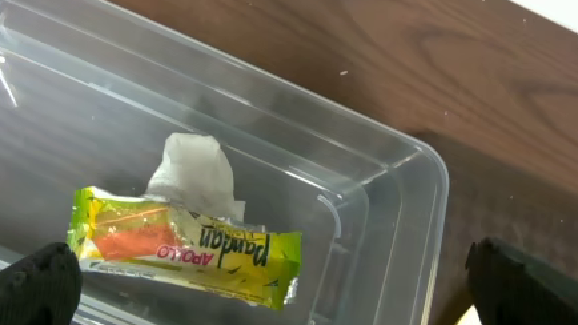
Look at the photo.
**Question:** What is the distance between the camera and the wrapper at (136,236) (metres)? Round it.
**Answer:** 0.25

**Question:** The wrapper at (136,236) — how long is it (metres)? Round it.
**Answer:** 0.14

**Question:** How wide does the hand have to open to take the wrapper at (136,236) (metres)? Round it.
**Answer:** 0.04

